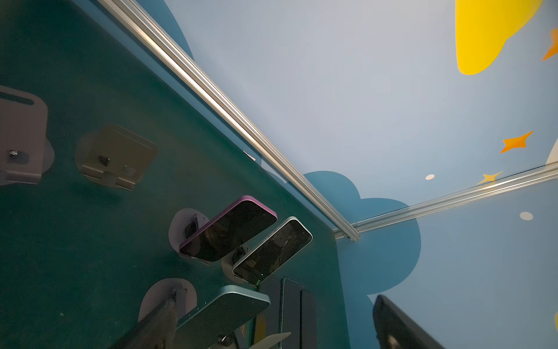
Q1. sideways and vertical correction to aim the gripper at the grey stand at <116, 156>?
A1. 7.4 inches to the left and 0.8 inches up

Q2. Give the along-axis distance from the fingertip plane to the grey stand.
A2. 6.7 inches

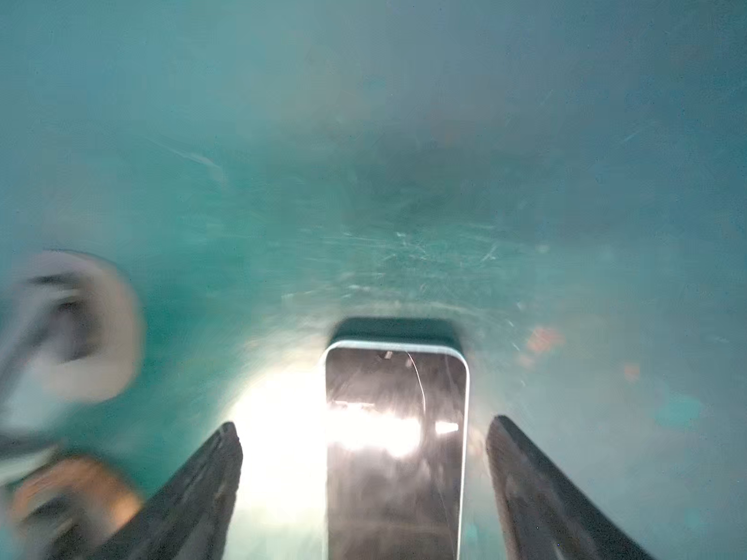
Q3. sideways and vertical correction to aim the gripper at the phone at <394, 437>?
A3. 0.8 inches to the right and 2.3 inches down

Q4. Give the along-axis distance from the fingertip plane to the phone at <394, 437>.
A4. 1.6 inches

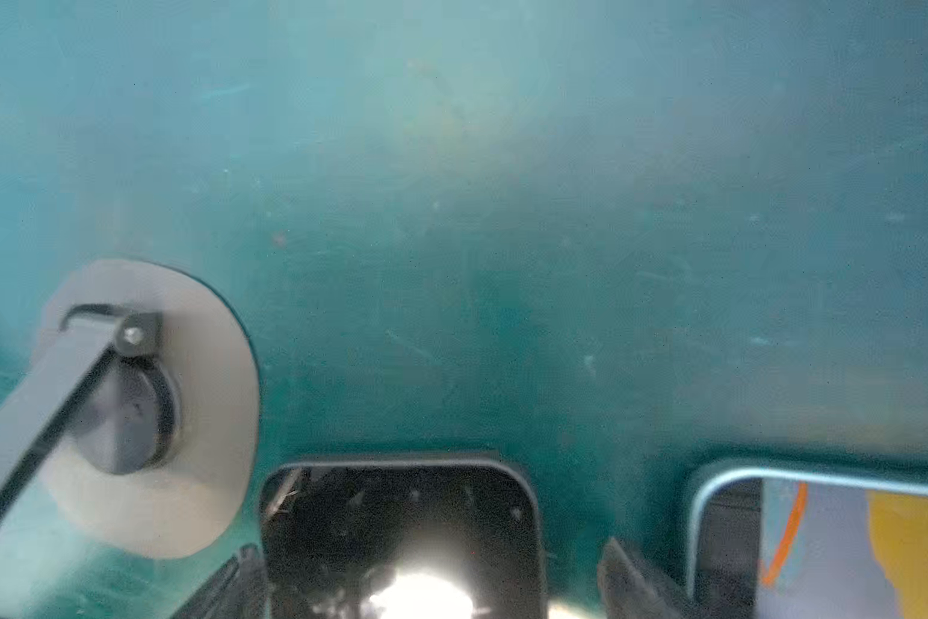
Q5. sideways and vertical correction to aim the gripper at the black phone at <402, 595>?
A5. 0.2 inches to the left and 0.5 inches down

